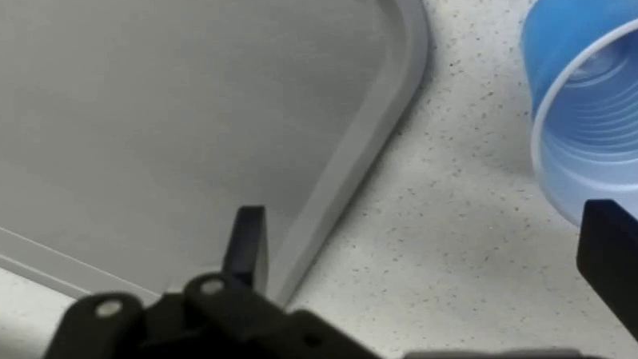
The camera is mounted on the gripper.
Q: distance from the grey tray at (117, 63) to the spot at (134, 73)? No need to be exact.
A: Roughly 1 centimeter.
Q: distance from the spot at (18, 41) to the spot at (344, 244)? No need to be exact.
A: Roughly 24 centimeters.
Q: distance from the spot at (260, 96) to the spot at (330, 38)? No need to be exact.
A: Roughly 5 centimeters.
Q: distance from the spot at (17, 250) to the spot at (309, 89)? No need to be exact.
A: Roughly 25 centimeters.
Q: How much distance separates the camera from the spot at (17, 250)? No need to be exact.
A: Roughly 42 centimeters.
Q: What distance is the grey tray at (117, 63) from the camera at? No need to be exact.
A: Roughly 34 centimeters.
Q: In this picture, how far from the camera is the spot at (344, 244)? No need to be exact.
A: Roughly 39 centimeters.
Q: depth of the spot at (260, 96)
No need to be exact.
A: Roughly 34 centimeters.
